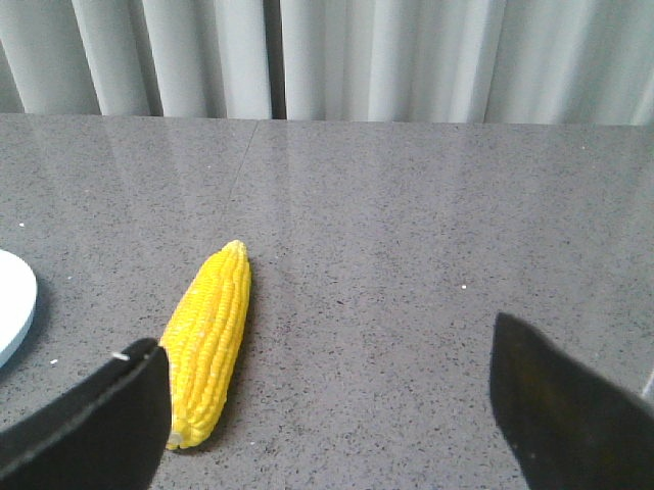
Aligning the TCP with the plate seen at (16,276) requires a shift to the left.
The left/right displacement of the corn seen at (200,339) relative to the tool tip is 3.2 inches to the left.
Along the tool axis, the corn seen at (200,339) sits beyond the tool tip by 6.9 inches.
